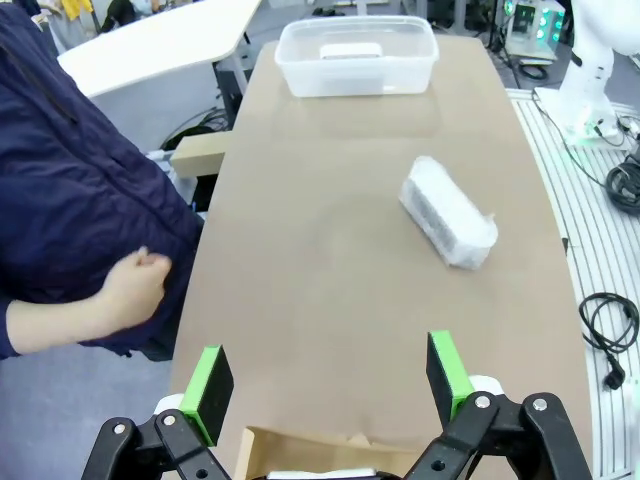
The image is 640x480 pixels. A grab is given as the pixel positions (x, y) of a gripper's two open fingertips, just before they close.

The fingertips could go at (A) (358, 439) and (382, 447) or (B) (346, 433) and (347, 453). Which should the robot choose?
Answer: B

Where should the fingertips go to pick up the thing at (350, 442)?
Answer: [[367, 456], [373, 431]]

